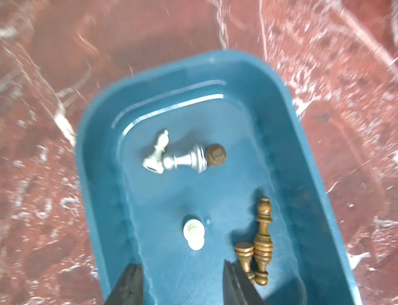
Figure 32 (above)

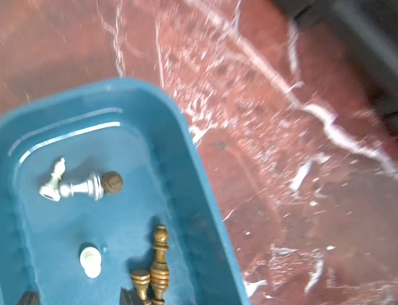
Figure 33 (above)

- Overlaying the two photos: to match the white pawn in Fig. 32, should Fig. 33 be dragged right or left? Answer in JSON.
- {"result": "right"}
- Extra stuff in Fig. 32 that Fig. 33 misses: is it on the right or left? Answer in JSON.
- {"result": "left"}
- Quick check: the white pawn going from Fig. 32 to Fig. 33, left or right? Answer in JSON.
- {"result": "left"}
